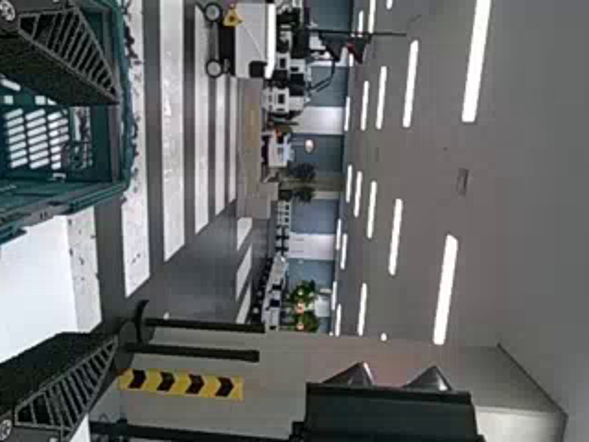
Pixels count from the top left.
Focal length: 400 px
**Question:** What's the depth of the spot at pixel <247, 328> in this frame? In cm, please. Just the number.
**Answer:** 281.7

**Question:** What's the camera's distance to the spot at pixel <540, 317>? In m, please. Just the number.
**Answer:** 2.707

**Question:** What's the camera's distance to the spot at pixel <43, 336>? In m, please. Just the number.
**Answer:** 0.545

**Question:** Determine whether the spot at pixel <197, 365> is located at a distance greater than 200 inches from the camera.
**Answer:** No.

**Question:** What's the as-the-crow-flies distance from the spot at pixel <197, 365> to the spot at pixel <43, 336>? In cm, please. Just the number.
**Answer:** 224.4

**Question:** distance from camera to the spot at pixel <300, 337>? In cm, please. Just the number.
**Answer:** 314.3

